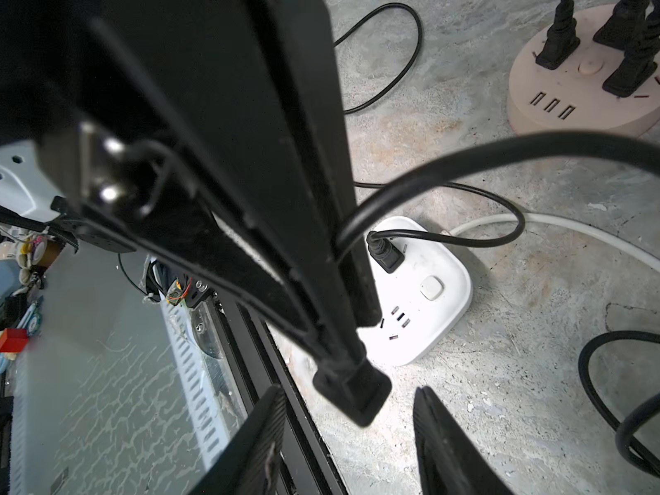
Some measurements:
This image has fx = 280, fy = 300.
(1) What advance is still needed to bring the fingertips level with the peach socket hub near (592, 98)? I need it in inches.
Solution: roughly 6.5 inches
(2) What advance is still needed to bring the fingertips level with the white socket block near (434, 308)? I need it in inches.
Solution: roughly 4.1 inches
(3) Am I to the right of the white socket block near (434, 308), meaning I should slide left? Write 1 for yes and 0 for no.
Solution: 0
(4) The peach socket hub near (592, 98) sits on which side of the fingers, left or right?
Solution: right
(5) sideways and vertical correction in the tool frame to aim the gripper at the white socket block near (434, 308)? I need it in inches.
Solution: right 2.6 inches and down 1.8 inches
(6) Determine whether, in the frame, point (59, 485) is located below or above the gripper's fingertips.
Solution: below
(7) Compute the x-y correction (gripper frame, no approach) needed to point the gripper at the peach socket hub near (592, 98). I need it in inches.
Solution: right 7.1 inches and up 3.4 inches
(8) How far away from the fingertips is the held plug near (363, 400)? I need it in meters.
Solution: roughly 0.009 meters
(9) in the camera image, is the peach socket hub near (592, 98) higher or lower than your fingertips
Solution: higher
